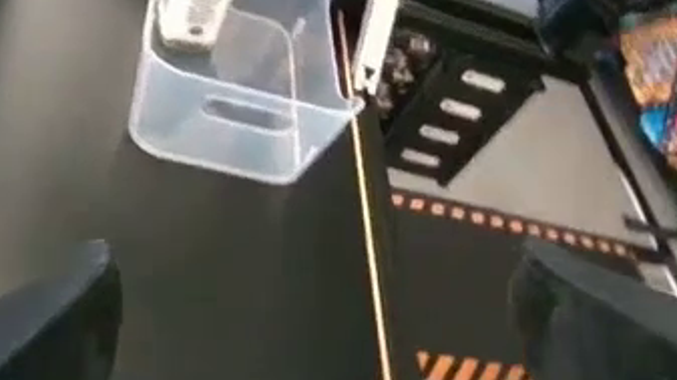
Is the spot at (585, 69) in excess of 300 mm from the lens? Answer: yep
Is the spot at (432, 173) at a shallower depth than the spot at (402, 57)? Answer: nope
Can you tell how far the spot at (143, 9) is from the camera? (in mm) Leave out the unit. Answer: 488
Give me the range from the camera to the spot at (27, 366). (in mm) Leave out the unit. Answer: 67
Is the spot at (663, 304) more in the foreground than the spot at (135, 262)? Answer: yep
